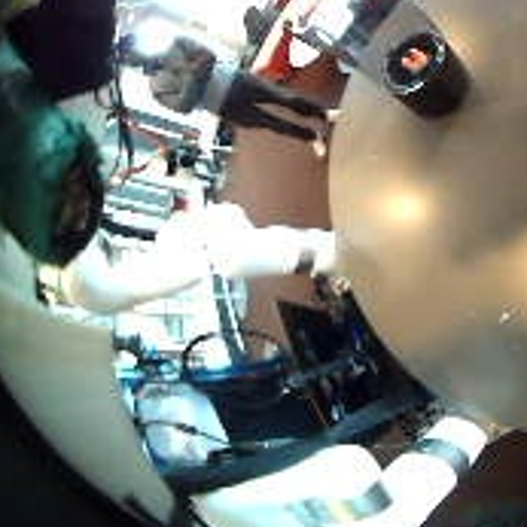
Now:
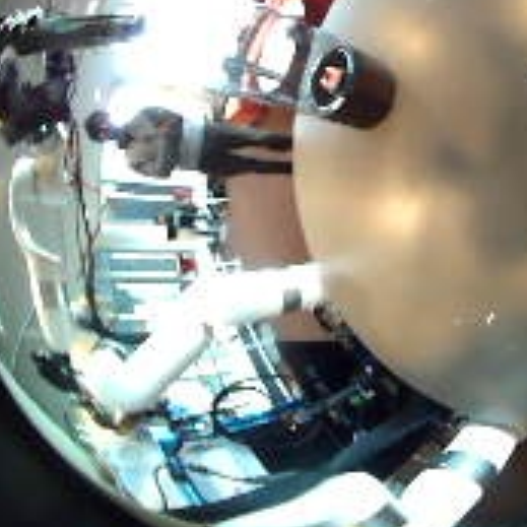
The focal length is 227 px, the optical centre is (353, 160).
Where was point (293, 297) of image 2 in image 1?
[308, 260]
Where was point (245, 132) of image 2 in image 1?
[270, 88]
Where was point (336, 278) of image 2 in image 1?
[357, 251]
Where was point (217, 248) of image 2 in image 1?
[211, 194]
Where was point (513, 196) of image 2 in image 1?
out of view
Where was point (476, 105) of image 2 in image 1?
out of view
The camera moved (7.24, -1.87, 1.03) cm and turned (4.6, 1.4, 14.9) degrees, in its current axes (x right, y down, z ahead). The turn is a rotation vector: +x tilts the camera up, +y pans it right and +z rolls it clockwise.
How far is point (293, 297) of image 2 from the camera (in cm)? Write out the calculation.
In image 1: (308, 260)
Lens distortion: too large to triangulate
Depth ≈ 40.4 cm
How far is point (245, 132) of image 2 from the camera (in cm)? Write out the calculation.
In image 1: (270, 88)
Lens distortion: too large to triangulate
Depth ≈ 151.1 cm
